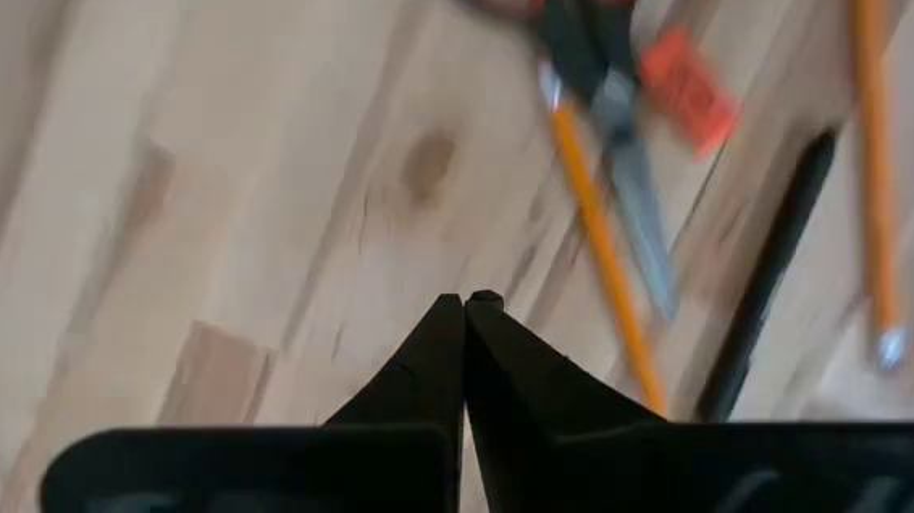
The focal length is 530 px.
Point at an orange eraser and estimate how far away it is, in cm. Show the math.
Pixel: (693, 100)
Opposite edges: (654, 45), (722, 141)
Size in the image = √((722 - 654)² + (141 - 45)²) = 118 px
Real size ≈ 4.7 cm
Distance = focal length · real size / size in the image = 530 · 4.7 / 118 = 21.1 cm
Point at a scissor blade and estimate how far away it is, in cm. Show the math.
Pixel: (625, 152)
Opposite edges: (621, 135), (665, 319)
Size in the image = √((665 - 621)² + (319 - 135)²) = 189 px
Real size ≈ 8.0 cm
Distance = focal length · real size / size in the image = 530 · 8.0 / 189 = 22.4 cm
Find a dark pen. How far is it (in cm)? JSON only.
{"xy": [722, 389], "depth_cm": 22.4}
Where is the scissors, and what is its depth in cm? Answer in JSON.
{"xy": [575, 12], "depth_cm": 19.8}
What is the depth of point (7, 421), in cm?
22.9
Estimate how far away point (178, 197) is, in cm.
21.6
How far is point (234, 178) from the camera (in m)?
0.214
